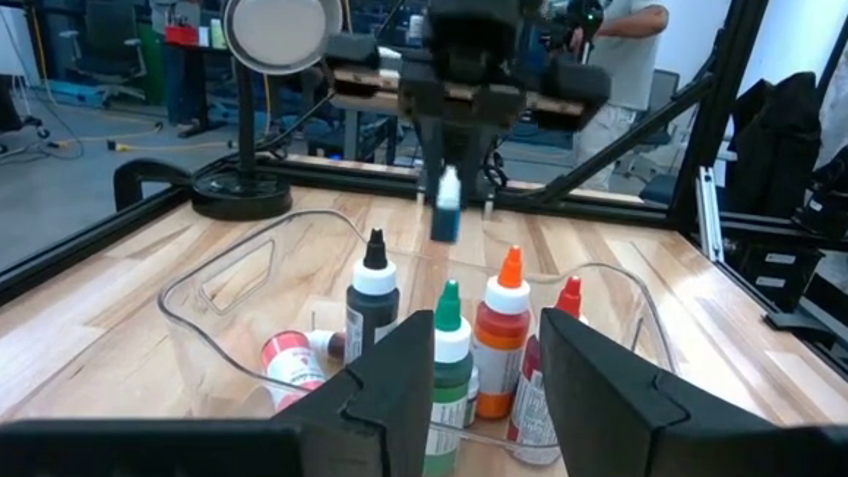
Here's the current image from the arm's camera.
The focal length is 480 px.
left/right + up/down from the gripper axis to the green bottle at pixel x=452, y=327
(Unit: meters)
0.008 meters left and 0.067 meters down
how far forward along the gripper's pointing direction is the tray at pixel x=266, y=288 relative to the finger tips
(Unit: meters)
approx. 0.320 meters
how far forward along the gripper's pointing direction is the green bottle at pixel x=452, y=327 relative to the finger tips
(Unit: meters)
approx. 0.123 meters
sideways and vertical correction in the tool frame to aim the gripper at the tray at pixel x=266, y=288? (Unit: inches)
7.4 inches left and 5.3 inches down
